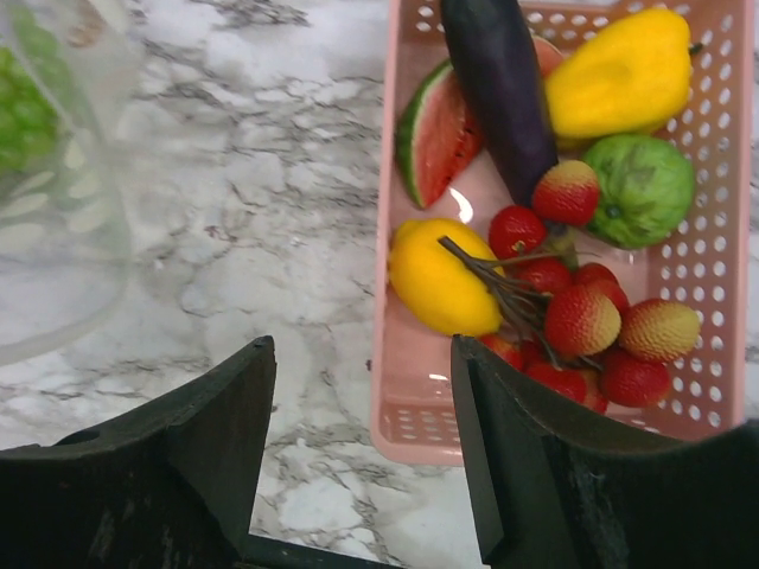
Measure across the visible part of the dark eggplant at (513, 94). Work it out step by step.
Actual size ~ 4.5 cm
Opposite edges: (470, 108), (542, 86)
Size in the image = sqrt((542 - 470)**2 + (108 - 86)**2) = 75 px
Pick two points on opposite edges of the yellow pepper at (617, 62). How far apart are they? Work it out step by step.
Actual size ~ 6.8 cm
Opposite edges: (610, 24), (630, 131)
Size in the image = sqrt((630 - 610)**2 + (131 - 24)**2) = 109 px
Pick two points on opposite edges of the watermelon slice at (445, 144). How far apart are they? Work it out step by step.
Actual size ~ 5.9 cm
Opposite edges: (406, 109), (468, 164)
Size in the image = sqrt((468 - 406)**2 + (164 - 109)**2) = 83 px
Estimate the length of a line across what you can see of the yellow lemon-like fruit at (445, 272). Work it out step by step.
Actual size ~ 7.2 cm
Opposite edges: (445, 219), (445, 334)
Size in the image = 334 - 219 = 115 px
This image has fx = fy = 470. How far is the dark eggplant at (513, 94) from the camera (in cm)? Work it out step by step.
Distance = focal length * actual size / size in the image = 470 * 4.5 / 75 = 28.2 cm
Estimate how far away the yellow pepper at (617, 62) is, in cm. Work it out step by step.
Distance = focal length * actual size / size in the image = 470 * 6.8 / 109 = 29.3 cm
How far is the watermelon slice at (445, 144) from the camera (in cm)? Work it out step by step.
Distance = focal length * actual size / size in the image = 470 * 5.9 / 83 = 33.4 cm
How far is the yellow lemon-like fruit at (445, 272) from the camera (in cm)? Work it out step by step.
Distance = focal length * actual size / size in the image = 470 * 7.2 / 115 = 29.4 cm
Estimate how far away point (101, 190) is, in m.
0.340
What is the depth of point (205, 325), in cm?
33.8
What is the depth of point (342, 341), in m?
0.340
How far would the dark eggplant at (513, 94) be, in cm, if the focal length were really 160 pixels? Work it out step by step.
Distance = focal length * actual size / size in the image = 160 * 4.5 / 75 = 9.6 cm
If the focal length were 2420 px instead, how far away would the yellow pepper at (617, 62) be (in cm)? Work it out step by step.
Distance = focal length * actual size / size in the image = 2420 * 6.8 / 109 = 151.0 cm
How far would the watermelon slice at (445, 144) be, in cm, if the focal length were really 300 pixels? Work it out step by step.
Distance = focal length * actual size / size in the image = 300 * 5.9 / 83 = 21.3 cm
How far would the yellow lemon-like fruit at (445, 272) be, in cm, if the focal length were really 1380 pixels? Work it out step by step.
Distance = focal length * actual size / size in the image = 1380 * 7.2 / 115 = 86.4 cm
